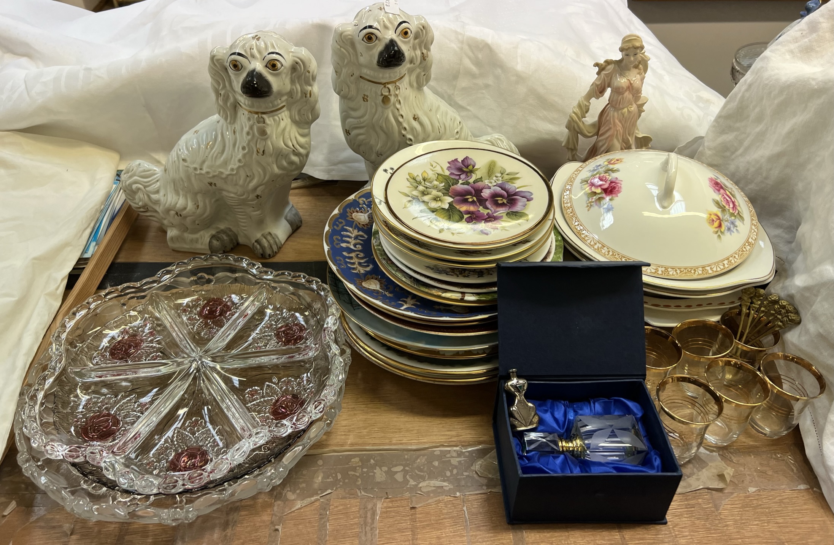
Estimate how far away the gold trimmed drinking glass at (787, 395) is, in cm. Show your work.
Opposite edges: (792, 354), (777, 438)
Actual size ~ 10.9 cm
Apparent size = sqrt((792 - 777)**2 + (438 - 354)**2) = 85 px
Focal length ~ 520 px
Depth = focal length * actual size / apparent size = 520 * 10.9 / 85 = 66.7 cm
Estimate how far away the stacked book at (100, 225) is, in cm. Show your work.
Opposite edges: (122, 170), (75, 273)
Actual size ~ 20.2 cm
Apparent size = sqrt((122 - 75)**2 + (273 - 170)**2) = 113 px
Depth = focal length * actual size / apparent size = 520 * 20.2 / 113 = 93.0 cm
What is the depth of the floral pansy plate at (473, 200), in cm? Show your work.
Opposite edges: (372, 194), (550, 194)
Actual size ~ 23.7 cm
Apparent size = 550 - 372 = 178 px
Depth = focal length * actual size / apparent size = 520 * 23.7 / 178 = 69.2 cm
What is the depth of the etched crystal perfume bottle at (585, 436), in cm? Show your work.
Opposite edges: (523, 435), (646, 445)
Actual size ~ 14.0 cm
Apparent size = sqrt((646 - 523)**2 + (445 - 435)**2) = 123 px
Depth = focal length * actual size / apparent size = 520 * 14.0 / 123 = 59.2 cm
